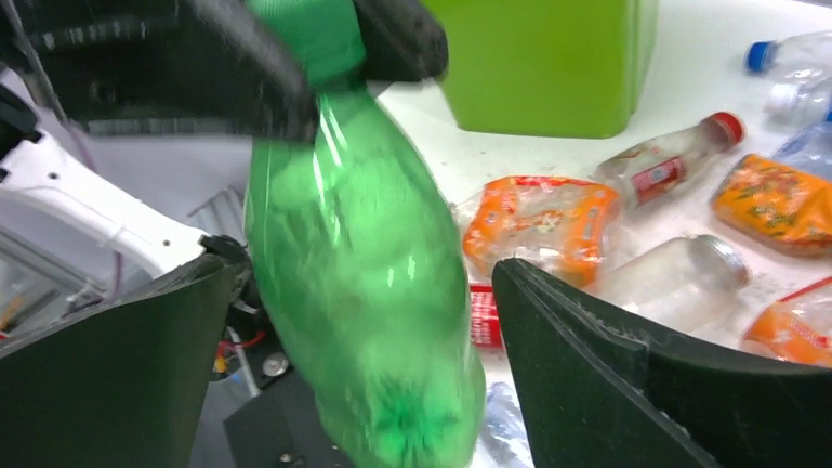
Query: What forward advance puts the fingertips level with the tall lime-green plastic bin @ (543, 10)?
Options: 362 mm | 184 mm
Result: 362 mm
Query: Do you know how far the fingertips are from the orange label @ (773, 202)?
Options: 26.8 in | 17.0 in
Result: 17.0 in
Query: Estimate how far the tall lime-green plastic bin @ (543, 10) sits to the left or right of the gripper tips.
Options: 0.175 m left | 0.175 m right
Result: 0.175 m right
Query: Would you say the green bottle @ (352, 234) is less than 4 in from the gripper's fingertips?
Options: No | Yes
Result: Yes
